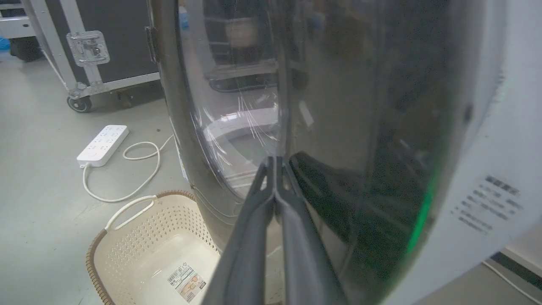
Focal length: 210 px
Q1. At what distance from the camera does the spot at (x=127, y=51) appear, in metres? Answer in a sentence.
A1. The distance between the lens and the spot at (x=127, y=51) is 0.899 m.

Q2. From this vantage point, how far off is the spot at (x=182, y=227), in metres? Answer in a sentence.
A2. The spot at (x=182, y=227) lies at roughly 0.571 m from the camera.

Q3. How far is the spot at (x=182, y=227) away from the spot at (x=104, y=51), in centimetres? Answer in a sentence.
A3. The vector from the spot at (x=182, y=227) to the spot at (x=104, y=51) has a length of 81.3 cm.

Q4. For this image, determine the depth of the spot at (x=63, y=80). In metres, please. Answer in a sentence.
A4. The camera is separated from the spot at (x=63, y=80) by 0.779 m.

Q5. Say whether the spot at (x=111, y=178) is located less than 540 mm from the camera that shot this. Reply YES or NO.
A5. NO

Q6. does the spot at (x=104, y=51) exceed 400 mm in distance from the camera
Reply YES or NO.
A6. YES

